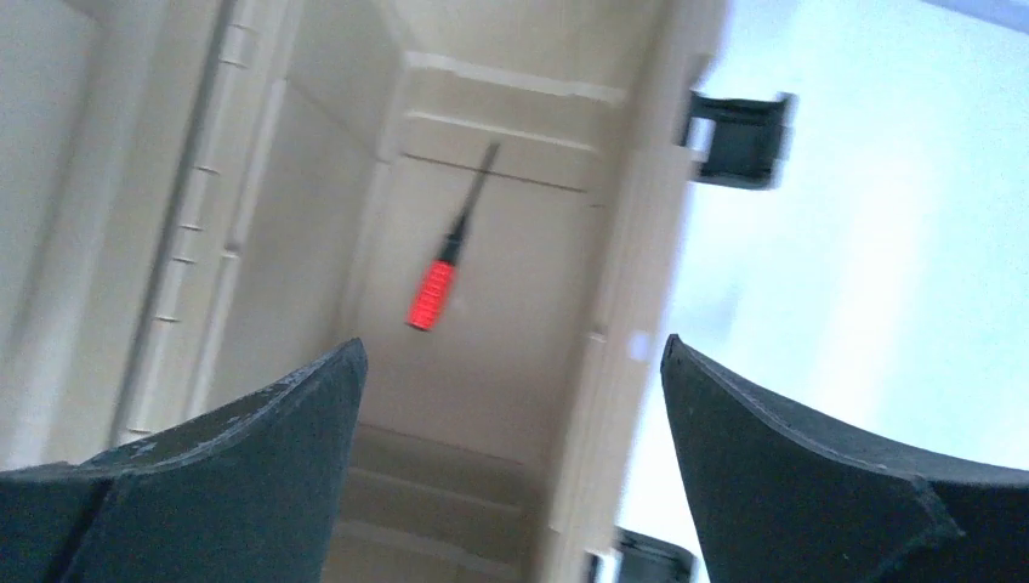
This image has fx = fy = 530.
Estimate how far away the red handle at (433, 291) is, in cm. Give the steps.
Actual size ~ 6.0 cm
Endpoints: (417, 329), (447, 262)
Size in pixels = sqrt((447 - 417)**2 + (329 - 262)**2) = 73 px
Depth = focal length * actual size / size in pixels = 530 * 6.0 / 73 = 43.6 cm
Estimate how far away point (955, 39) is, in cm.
42.7
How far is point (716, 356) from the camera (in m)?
0.424
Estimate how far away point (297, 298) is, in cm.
35.3
